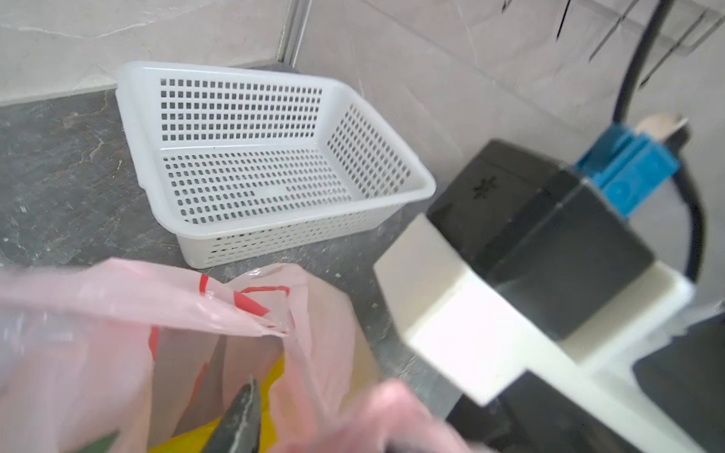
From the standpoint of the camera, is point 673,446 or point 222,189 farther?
point 222,189

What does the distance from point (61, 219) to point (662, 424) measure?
45.5 cm

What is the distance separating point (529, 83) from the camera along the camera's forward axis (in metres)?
0.647

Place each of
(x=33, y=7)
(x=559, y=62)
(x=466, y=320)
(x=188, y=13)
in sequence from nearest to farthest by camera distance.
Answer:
(x=466, y=320), (x=33, y=7), (x=188, y=13), (x=559, y=62)

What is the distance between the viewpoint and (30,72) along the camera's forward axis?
400mm

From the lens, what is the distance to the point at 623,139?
0.082m

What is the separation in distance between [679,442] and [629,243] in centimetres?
5.5

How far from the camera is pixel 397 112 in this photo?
0.788 m

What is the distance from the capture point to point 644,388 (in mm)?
111

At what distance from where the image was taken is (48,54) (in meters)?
0.408

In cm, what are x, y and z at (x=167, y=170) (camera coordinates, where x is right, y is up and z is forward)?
(-26.5, 7.1, 42.4)

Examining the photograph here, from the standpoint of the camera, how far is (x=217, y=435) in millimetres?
69

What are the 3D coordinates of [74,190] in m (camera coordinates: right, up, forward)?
(-0.332, 0.039, 0.346)

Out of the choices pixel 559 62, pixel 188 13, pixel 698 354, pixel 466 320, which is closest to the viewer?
pixel 466 320

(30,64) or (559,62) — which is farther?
(559,62)

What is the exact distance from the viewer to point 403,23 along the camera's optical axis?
0.706 m

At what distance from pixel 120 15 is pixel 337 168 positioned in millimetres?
403

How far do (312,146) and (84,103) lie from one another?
35.4 centimetres

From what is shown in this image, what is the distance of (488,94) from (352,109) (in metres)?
0.288

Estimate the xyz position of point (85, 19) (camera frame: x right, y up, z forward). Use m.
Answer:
(-0.398, 0.278, 0.425)

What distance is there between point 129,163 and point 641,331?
0.499 metres

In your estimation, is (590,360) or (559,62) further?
(559,62)

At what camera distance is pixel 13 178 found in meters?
0.322
